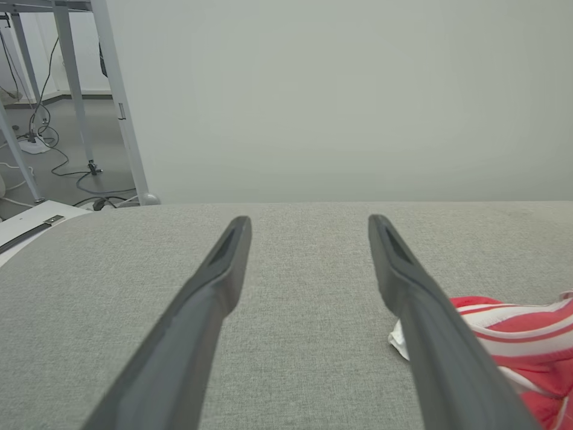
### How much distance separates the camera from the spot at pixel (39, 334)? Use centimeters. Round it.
~24 centimeters

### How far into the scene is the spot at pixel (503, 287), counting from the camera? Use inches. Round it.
~11 inches

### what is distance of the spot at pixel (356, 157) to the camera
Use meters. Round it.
~0.60 meters

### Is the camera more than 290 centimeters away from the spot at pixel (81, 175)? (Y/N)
N

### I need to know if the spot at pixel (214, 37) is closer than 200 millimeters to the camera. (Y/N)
N

